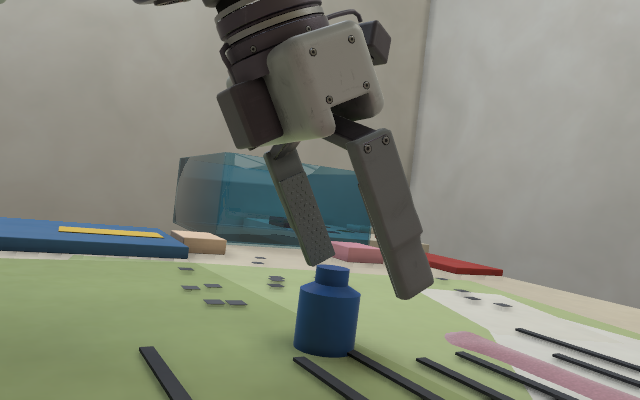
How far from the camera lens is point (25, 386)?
0.736ft

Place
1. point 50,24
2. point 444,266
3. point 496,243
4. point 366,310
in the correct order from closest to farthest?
point 366,310 < point 444,266 < point 50,24 < point 496,243

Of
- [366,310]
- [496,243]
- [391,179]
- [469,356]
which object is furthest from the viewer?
[496,243]

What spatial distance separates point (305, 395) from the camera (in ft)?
0.82

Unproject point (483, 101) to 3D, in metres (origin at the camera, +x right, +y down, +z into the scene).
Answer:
(0.703, -0.424, 2.101)

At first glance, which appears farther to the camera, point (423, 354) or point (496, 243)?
point (496, 243)

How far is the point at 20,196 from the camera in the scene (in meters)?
1.71

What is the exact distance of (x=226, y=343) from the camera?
1.052 feet

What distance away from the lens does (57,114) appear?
5.749 ft

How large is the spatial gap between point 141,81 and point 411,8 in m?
1.37

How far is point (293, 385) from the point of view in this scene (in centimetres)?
26.2

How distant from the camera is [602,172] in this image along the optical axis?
1602 millimetres

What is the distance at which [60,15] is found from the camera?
1.74 metres

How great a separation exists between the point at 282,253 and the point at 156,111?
1227 mm

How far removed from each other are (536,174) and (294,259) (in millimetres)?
1315

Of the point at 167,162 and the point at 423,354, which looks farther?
the point at 167,162

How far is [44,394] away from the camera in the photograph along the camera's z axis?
218 mm

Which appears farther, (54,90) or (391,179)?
(54,90)

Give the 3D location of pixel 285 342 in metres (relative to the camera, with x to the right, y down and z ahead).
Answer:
(-0.024, 0.099, 0.338)

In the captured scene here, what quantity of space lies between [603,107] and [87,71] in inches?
71.19

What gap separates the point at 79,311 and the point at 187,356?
12.0 centimetres

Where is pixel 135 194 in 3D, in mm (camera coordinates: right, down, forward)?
(-713, -21, 1887)

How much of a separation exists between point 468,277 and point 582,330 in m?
0.38
